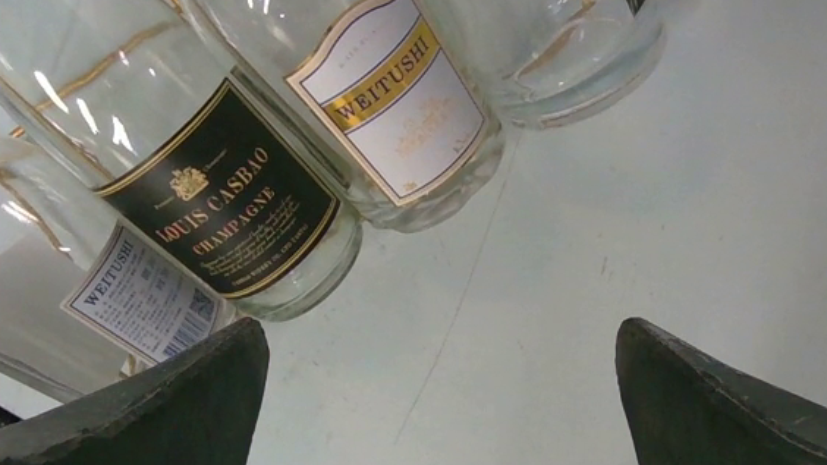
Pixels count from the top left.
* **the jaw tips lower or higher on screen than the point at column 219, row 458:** Higher.
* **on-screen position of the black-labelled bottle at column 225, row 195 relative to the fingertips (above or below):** Above.
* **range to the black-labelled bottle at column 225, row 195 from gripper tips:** 15.7 centimetres.
